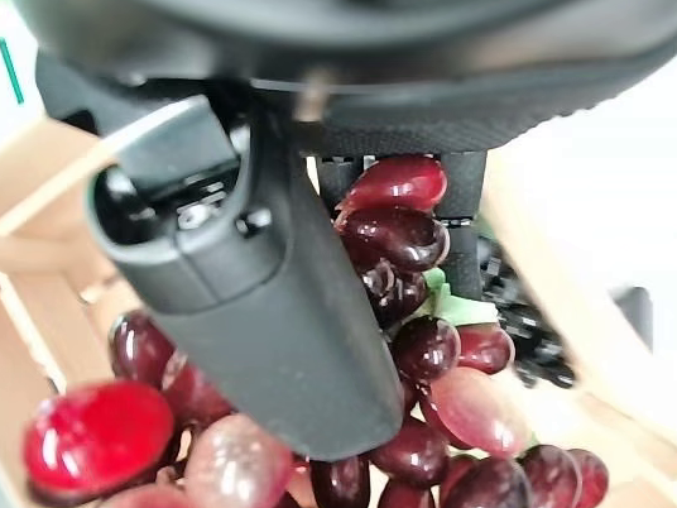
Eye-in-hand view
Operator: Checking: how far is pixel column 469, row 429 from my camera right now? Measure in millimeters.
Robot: Close to 97mm.
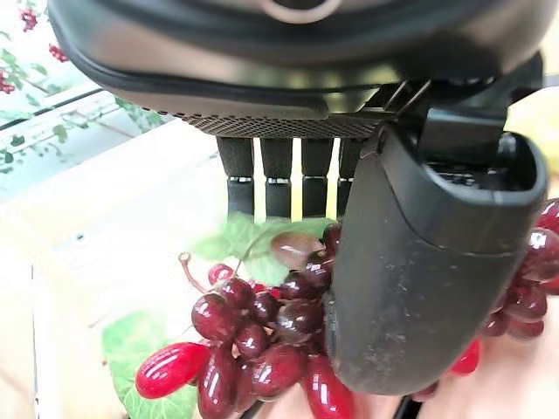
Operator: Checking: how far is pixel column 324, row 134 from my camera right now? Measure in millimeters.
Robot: Close to 99mm.
